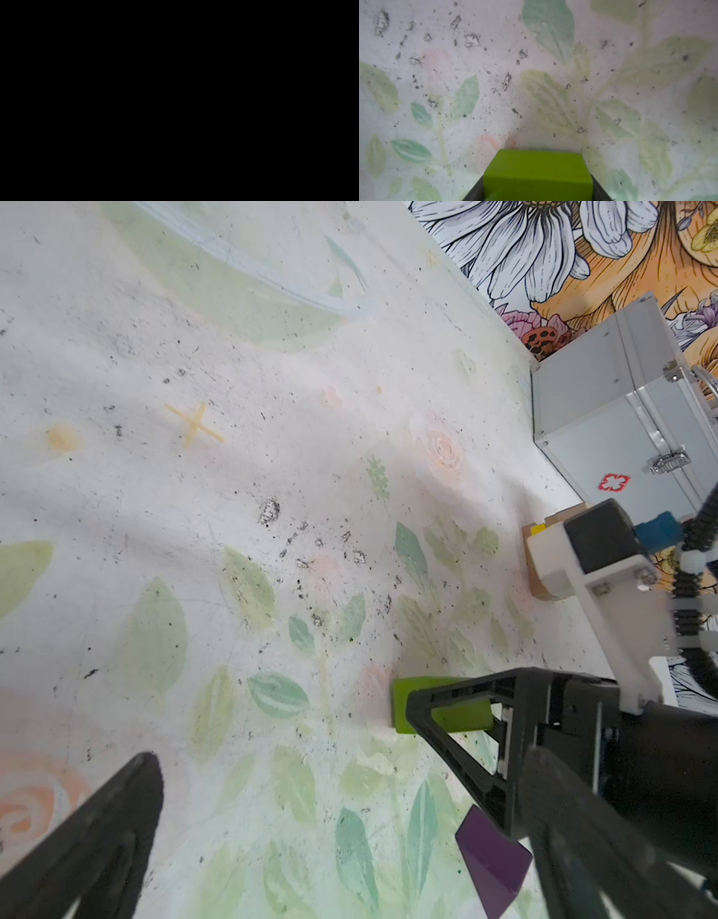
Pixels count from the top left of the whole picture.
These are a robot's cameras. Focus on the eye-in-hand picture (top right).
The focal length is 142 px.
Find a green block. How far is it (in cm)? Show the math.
Position in the image: (536, 171)
Edge pixels: (483, 184), (592, 184)
Apparent size = 592 - 483 = 109 px
True size: about 6.0 cm
Distance from the camera = focal length * true size / apparent size = 142 * 6.0 / 109 = 7.8 cm
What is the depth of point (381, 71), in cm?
11.1
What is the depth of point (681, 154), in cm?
10.2
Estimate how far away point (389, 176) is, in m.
0.126
